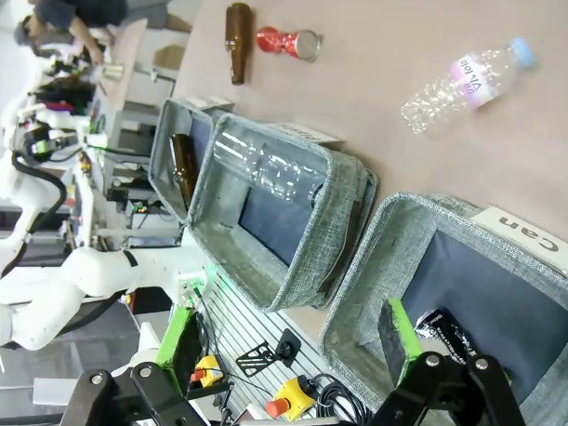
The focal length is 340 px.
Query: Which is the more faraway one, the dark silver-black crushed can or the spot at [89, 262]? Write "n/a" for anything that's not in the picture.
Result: The spot at [89, 262].
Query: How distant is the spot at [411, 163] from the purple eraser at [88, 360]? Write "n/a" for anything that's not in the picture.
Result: n/a
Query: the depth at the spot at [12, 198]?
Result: 71.1 centimeters.
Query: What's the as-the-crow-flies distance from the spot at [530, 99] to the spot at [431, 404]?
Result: 34.7 centimeters.
